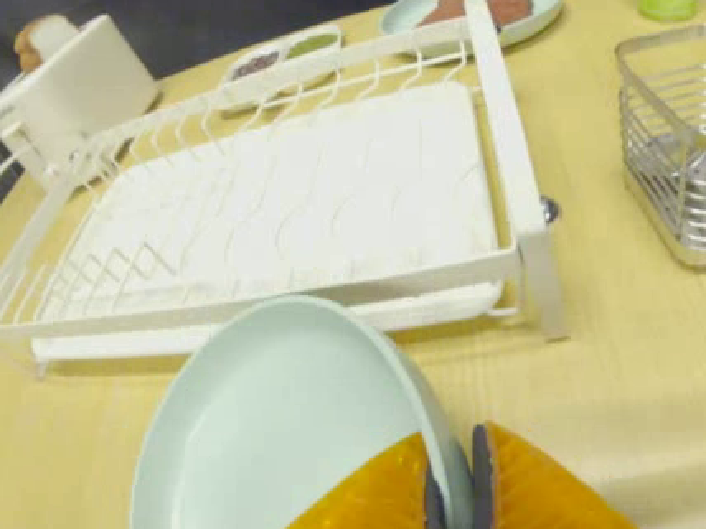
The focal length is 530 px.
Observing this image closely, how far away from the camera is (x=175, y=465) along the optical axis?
231 millimetres

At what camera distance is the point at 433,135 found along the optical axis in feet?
1.221

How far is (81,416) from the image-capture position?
1.090 ft

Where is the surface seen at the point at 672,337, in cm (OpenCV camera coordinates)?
(14.6, 4.3, 21.4)

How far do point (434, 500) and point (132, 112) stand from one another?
26.85 inches

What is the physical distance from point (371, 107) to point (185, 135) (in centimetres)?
24.4

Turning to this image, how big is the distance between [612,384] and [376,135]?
0.276 m

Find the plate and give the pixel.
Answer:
(266,432)

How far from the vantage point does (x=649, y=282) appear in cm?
23.9

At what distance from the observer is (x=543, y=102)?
1.219 feet

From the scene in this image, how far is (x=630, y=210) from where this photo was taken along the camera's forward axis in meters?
0.274

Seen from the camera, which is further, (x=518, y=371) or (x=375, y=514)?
(x=518, y=371)

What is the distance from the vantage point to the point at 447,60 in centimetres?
42.5

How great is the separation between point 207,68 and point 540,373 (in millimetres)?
702

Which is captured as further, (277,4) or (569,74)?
(277,4)

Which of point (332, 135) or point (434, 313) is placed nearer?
point (434, 313)

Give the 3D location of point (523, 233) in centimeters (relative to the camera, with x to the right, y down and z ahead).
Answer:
(6.1, -1.3, 18.5)

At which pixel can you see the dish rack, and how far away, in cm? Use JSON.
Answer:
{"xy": [266, 200], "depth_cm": 39.9}

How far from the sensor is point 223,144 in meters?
0.489
